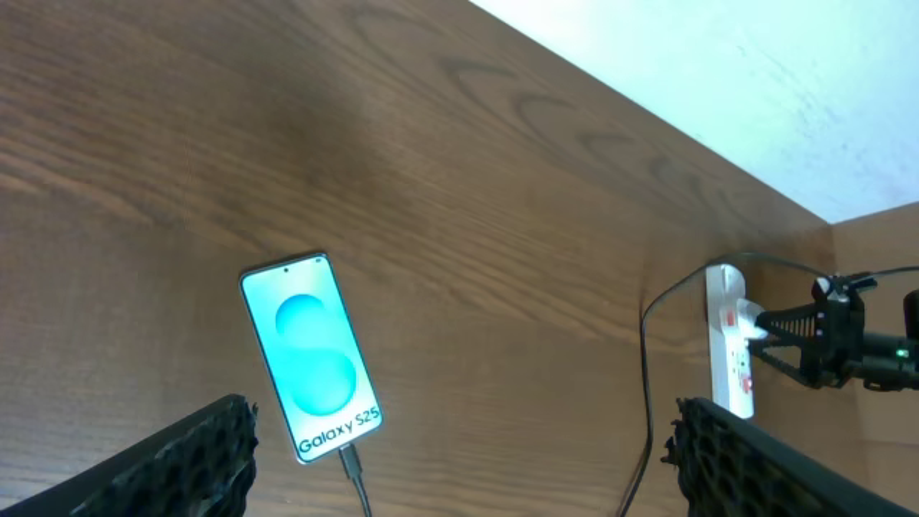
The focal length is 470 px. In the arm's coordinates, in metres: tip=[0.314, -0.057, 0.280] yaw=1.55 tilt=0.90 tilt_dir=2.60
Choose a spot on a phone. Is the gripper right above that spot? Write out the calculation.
Phone: pixel (297, 313)
Where the gripper would land: (244, 403)
Error right in the image ~ 0.029 m
Error up in the image ~ 0.066 m
Image right, in the arm's axes = (cos(yaw), sin(yaw)) = (cos(1.55), sin(1.55)) = (0.021, 1.000)
Image up, in the arm's axes = (-sin(yaw), cos(yaw)) = (-1.000, 0.021)
Move = error right * image right + error up * image up = 0.029 * (0.021, 1.000) + 0.066 * (-1.000, 0.021) = (-0.065, 0.030) m
New position = tip + move = (0.314, -0.057) + (-0.065, 0.030) = (0.249, -0.027) m
Length of the move = sqrt((-0.065)**2 + 0.030**2) = 0.072 m
Lined up (within 0.02 m)? 0.072 >= 0.02, so no
